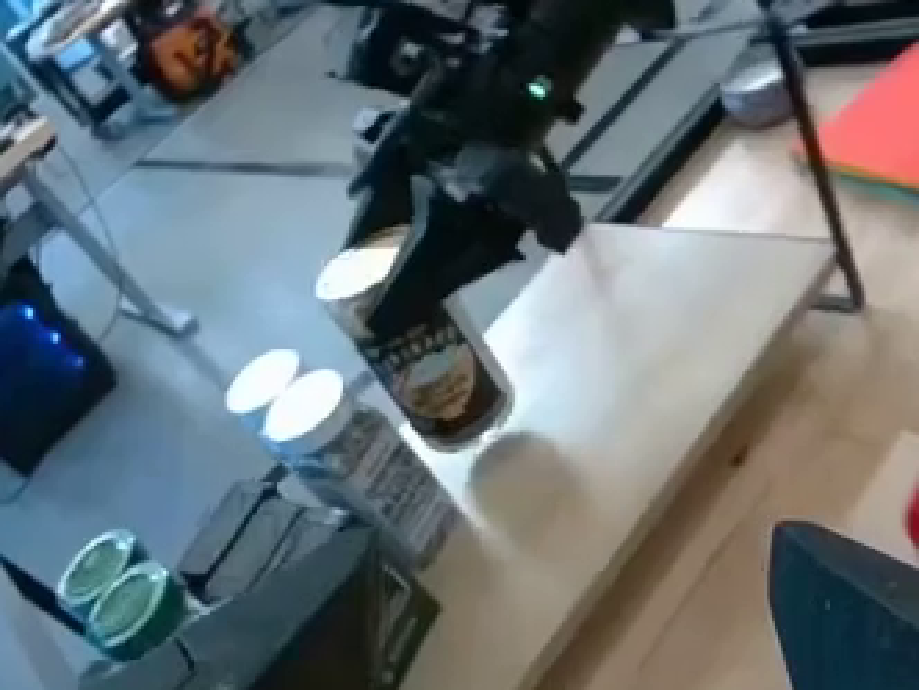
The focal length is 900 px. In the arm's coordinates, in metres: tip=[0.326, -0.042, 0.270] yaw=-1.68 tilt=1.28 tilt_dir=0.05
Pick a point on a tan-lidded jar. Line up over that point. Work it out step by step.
Tan-lidded jar: pixel (430, 347)
Going straight down, the gripper lands: below the picture
Gap right in the picture ≈ -0.111 m
Gap up in the picture ≈ 0.292 m
Picture right, in the arm's axes = (cos(yaw), sin(yaw)) = (cos(-1.68), sin(-1.68)) = (-0.109, -0.994)
Picture up, in the arm's axes = (-sin(yaw), cos(yaw)) = (0.994, -0.109)
Move = gap right × picture right + gap up × picture up = -0.111 × (-0.109, -0.994) + 0.292 × (0.994, -0.109) = (0.302, 0.079) m
Goal = tip + move = (0.326, -0.042) + (0.302, 0.079) = (0.628, 0.037) m
Distance to move = √(0.302² + 0.079²) = 0.312 m
Lined up before the move (within 0.02 m)? 0.312 ≥ 0.02, so no
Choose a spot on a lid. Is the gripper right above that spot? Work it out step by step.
Lid: pixel (361, 270)
Going straight down, the gripper lands: below the picture
Gap right in the picture ≈ -0.125 m
Gap up in the picture ≈ 0.308 m
Picture right, in the arm's axes = (cos(yaw), sin(yaw)) = (cos(-1.68), sin(-1.68)) = (-0.109, -0.994)
Picture up, in the arm's axes = (-sin(yaw), cos(yaw)) = (0.994, -0.109)
Move = gap right × picture right + gap up × picture up = -0.125 × (-0.109, -0.994) + 0.308 × (0.994, -0.109) = (0.320, 0.091) m
Goal = tip + move = (0.326, -0.042) + (0.320, 0.091) = (0.646, 0.049) m
Distance to move = √(0.320² + 0.091²) = 0.333 m
Lined up (within 0.02 m)? 0.333 ≥ 0.02, so no
